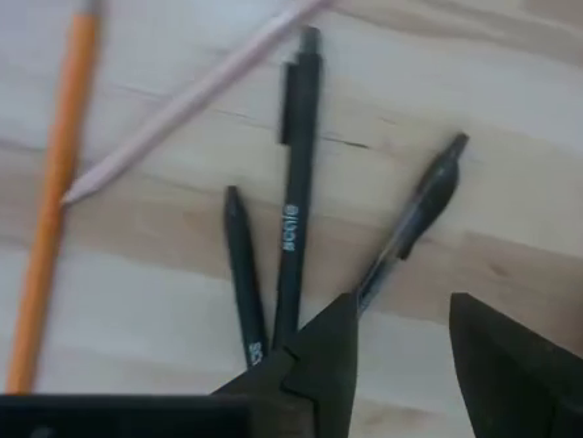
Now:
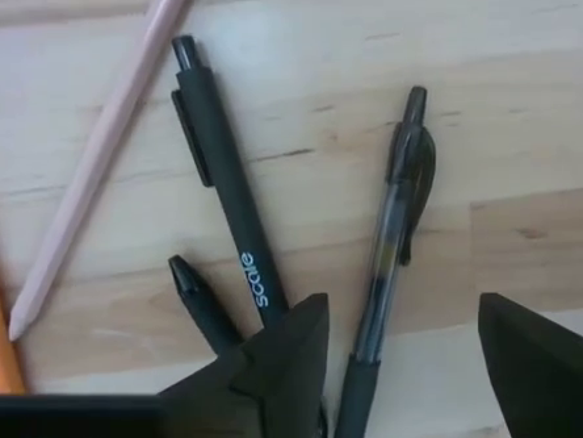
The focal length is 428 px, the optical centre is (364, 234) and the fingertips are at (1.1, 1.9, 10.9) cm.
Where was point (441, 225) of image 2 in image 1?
[439, 240]
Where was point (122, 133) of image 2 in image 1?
[234, 77]
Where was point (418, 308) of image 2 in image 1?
[401, 296]
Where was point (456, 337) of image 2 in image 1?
[425, 330]
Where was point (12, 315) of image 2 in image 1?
[76, 183]
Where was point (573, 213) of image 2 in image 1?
[532, 266]
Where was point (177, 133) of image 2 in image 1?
[274, 94]
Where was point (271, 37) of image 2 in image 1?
[374, 55]
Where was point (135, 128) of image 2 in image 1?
[244, 77]
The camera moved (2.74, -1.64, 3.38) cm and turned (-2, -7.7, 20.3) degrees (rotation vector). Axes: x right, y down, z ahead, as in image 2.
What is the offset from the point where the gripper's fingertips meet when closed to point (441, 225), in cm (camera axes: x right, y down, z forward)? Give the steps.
Same point in image 1: (439, 240)
Lens distortion: small
With the camera's turn undone = (439, 240) rotated by (2, 7.7, -20.3) degrees = (494, 188)
Shift in x = 494 − 441 = 53 px
Pixels from centre = 494 − 364 = 130 px
Depth = (focal length × move right − pixels from centre × move ahead) / shift = (428 × 2.74 − 130 × 3.38) / 53 = (1172.72 − 439.4) / 53 = 733.32 / 53 = 13.8 cm
Right of the camera = (x − centre x) × depth / focal length = (441 − 364) × 13.8 / 428 = 2.5 cm
Down from the camera = (y − centre y) × depth / focal length = (225 − 234) × 13.8 / 428 = -0.3 cm
From the fingertips = (right, down, depth) − fingertips = (2.5, -0.3, 13.8) − (1.1, 1.9, 10.9) = (1.4, -2.2, 2.9) cm
Between the fingers? no
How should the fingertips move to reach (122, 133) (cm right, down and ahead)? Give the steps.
Same point in image 1: (234, 77)
Lens distortion: small
With the camera's turn undone = (234, 77) rotated by (2, 7.7, -20.3) degrees = (245, 110)
Shift in x = 245 − 122 = 123 px
Pixels from centre = 245 − 364 = -119 px
Depth = (focal length × move right − pixels from centre × move ahead) / shift = (428 × 2.74 − (-119) × 3.38) / 123 = (1172.72 − (-402.22)) / 123 = 1574.94 / 123 = 12.8 cm
Right of the camera = (x − centre x) × depth / focal length = (122 − 364) × 12.8 / 428 = -7.2 cm
Down from the camera = (y − centre y) × depth / focal length = (133 − 234) × 12.8 / 428 = -3.0 cm
From the fingertips = (right, down, depth) − fingertips = (-7.2, -3.0, 12.8) − (1.1, 1.9, 10.9) = (-8.3, -4.9, 1.9) cm
Between the fingers? no
